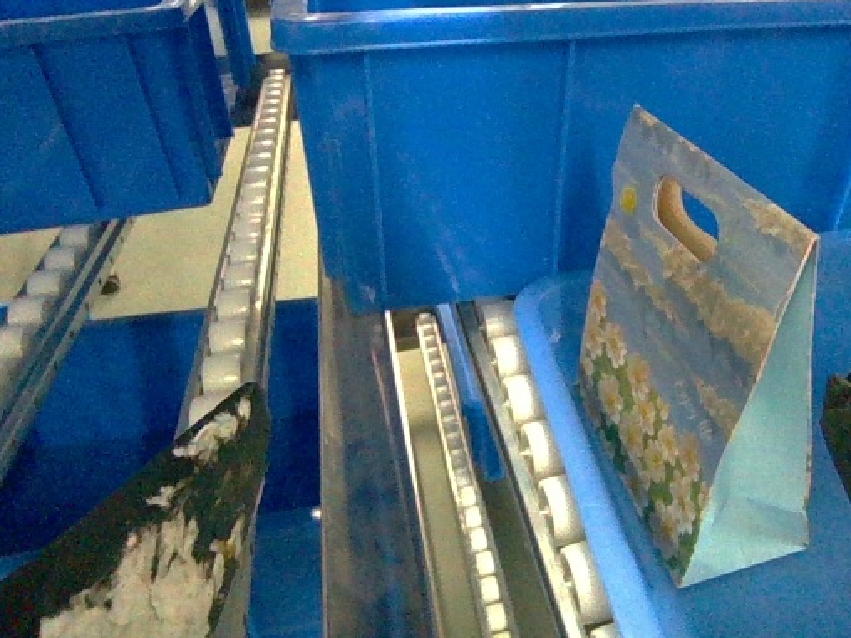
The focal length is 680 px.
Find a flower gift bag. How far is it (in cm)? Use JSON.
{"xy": [699, 319], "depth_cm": 24.0}
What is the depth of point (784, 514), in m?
0.253
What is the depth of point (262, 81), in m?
0.853
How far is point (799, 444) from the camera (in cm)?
22.9
